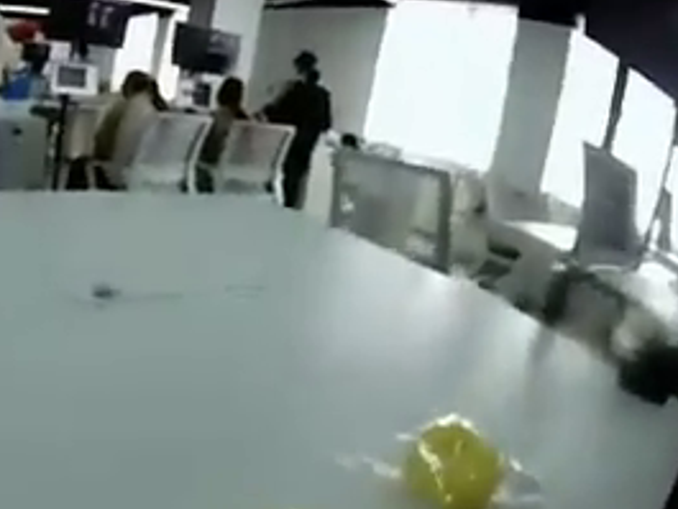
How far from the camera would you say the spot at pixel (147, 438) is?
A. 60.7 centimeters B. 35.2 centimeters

B

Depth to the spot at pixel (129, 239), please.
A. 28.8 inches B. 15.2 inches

A

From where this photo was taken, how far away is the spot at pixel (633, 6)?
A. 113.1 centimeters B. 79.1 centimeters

B

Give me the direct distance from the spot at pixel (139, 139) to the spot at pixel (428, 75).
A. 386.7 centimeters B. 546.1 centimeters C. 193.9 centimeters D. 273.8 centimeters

D

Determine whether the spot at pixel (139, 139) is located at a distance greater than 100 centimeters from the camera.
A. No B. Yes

B

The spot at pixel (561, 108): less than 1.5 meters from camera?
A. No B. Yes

A

